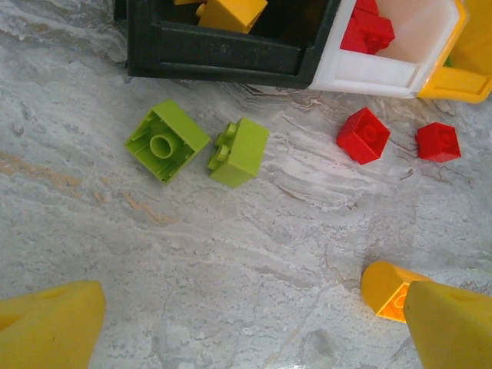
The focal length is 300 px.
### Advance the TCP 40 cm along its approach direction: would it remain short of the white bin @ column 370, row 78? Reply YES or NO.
NO.

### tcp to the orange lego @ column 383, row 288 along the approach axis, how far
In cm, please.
Looks like 8.7 cm.

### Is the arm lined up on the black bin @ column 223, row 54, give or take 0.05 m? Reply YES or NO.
NO.

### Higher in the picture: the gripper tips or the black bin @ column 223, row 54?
The black bin @ column 223, row 54 is higher in the picture.

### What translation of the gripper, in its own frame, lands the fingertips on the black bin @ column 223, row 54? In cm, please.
It's 1.8 cm left, 6.5 cm up and 12.0 cm forward in the gripper's frame.

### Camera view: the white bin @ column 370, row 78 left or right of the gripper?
It's right for the white bin @ column 370, row 78.

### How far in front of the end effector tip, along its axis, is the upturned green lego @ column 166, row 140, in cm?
That'd be 8.8 cm.

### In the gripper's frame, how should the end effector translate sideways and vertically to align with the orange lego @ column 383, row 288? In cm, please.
Shift 9.0 cm right and 8.1 cm down.

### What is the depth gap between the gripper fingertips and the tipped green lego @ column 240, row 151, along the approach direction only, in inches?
Around 3.6 in forward.

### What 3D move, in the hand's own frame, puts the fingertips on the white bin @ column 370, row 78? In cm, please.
In the gripper's own frame, the offset from the fingertips to the white bin @ column 370, row 78 is 9.0 cm right, 4.6 cm up and 17.7 cm forward.

